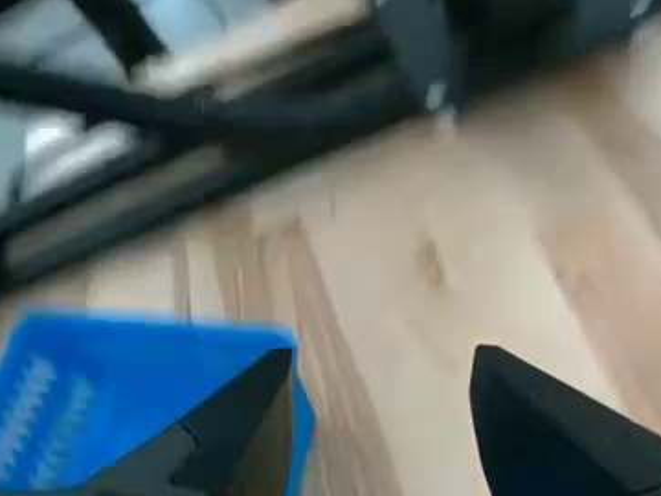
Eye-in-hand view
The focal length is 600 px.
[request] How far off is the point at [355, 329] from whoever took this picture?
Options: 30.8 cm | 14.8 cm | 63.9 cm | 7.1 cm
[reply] 30.8 cm
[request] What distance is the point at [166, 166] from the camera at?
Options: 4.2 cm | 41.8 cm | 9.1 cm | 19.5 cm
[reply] 41.8 cm
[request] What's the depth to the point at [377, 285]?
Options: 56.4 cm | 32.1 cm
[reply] 32.1 cm
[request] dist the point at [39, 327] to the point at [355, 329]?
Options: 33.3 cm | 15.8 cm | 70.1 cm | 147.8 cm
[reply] 15.8 cm
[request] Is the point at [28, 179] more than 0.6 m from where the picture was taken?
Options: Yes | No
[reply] No
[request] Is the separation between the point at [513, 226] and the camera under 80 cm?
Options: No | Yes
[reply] Yes
